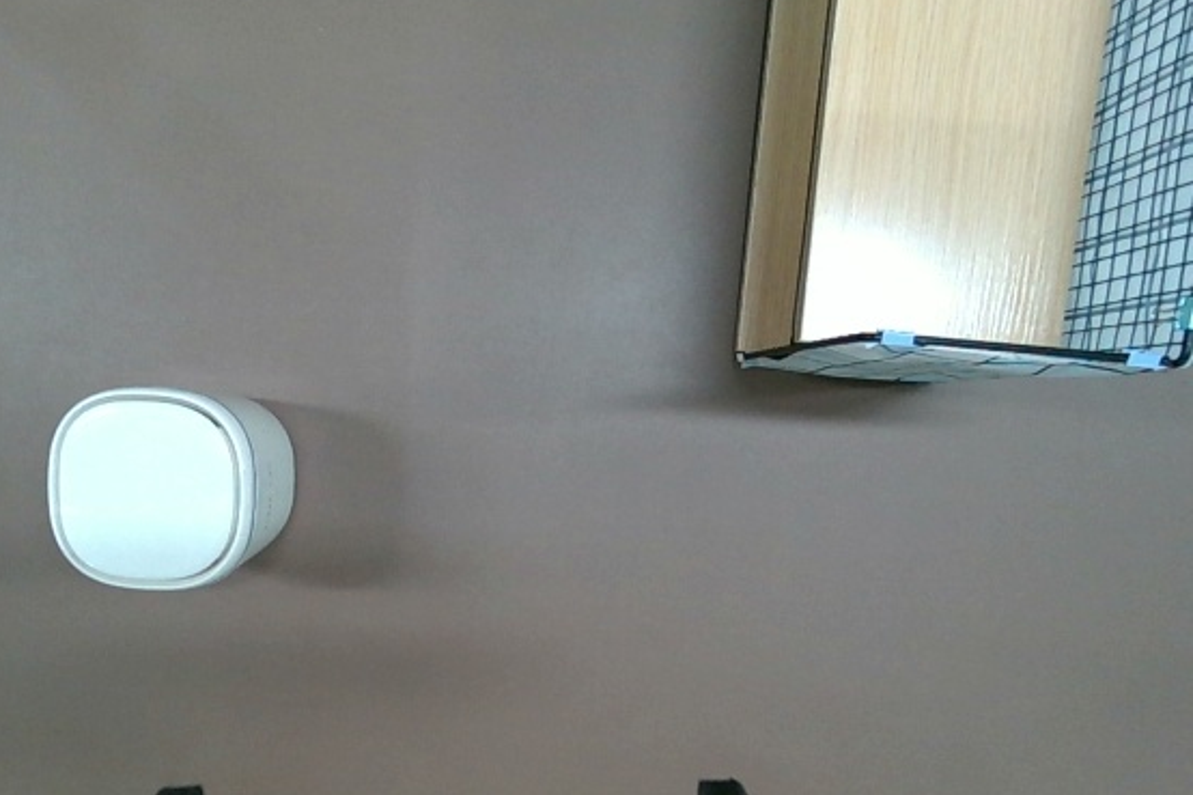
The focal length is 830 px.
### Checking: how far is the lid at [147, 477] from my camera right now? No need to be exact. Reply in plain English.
52 cm or so.

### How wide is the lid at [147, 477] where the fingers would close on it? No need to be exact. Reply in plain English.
roughly 12 cm

